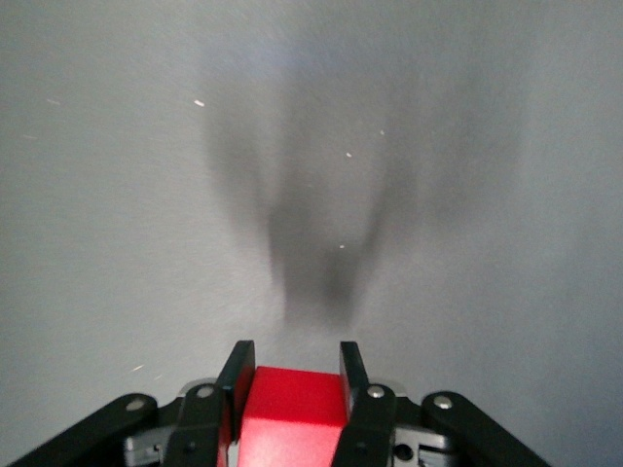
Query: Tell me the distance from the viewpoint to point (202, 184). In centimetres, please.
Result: 17.6 cm
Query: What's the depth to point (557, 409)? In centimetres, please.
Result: 21.9 cm
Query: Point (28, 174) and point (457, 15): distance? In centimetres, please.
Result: 20.4 cm
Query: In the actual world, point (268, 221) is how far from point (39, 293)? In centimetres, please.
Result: 12.5 cm
